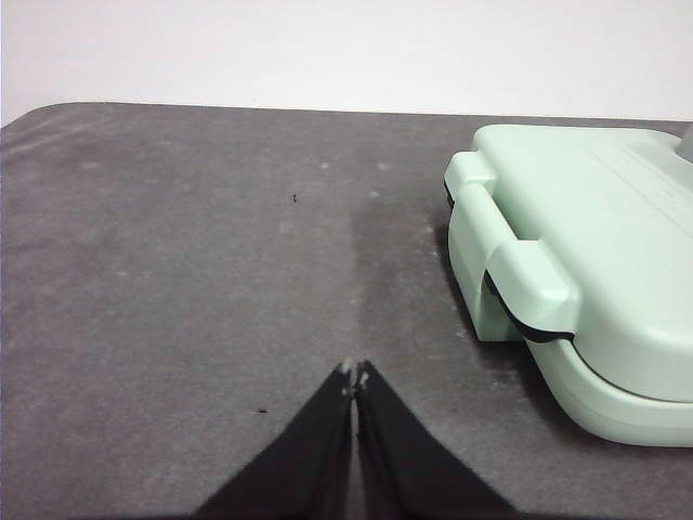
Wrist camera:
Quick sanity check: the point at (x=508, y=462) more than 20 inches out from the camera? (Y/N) N
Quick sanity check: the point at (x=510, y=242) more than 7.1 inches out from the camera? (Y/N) Y
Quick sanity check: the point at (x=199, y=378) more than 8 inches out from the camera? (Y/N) Y
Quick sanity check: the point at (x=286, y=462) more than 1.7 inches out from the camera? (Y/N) Y
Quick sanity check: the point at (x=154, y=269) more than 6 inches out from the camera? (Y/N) Y
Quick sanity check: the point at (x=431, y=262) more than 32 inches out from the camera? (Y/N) N
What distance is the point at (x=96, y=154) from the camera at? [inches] 20.5
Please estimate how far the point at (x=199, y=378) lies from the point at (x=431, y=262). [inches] 7.5
